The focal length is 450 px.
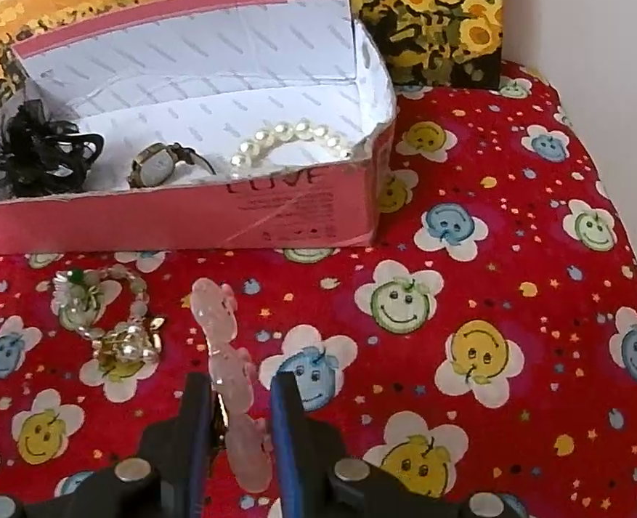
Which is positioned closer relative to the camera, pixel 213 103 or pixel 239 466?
pixel 239 466

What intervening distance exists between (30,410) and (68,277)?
0.239 ft

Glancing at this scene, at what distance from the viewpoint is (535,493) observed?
138 mm

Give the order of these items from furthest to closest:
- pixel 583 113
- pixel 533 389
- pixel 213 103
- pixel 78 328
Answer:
1. pixel 583 113
2. pixel 213 103
3. pixel 78 328
4. pixel 533 389

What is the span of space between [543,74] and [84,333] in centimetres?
41.0

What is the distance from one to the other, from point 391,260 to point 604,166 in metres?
0.34

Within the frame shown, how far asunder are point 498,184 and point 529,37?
18.7 centimetres

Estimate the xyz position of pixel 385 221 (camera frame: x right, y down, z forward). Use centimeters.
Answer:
(3.5, -1.9, 23.0)

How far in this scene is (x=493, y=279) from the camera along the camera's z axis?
202 millimetres

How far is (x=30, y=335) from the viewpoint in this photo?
19.9 centimetres

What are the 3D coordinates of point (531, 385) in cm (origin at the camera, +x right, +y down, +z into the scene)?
(9.1, 5.1, 16.6)

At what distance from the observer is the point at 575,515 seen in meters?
0.13

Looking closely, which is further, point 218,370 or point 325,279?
point 325,279

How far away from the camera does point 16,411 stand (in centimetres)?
17.1

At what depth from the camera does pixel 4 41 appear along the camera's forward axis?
0.30 metres

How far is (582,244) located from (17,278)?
0.32 meters

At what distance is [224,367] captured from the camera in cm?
12.1

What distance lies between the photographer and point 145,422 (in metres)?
0.17

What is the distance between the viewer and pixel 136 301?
0.20m

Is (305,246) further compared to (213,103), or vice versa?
(213,103)

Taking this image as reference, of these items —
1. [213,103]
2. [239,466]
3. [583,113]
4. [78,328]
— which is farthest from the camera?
[583,113]

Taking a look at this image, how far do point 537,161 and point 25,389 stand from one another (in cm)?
31.8

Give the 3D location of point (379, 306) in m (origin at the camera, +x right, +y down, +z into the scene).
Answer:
(0.027, 0.021, 0.196)
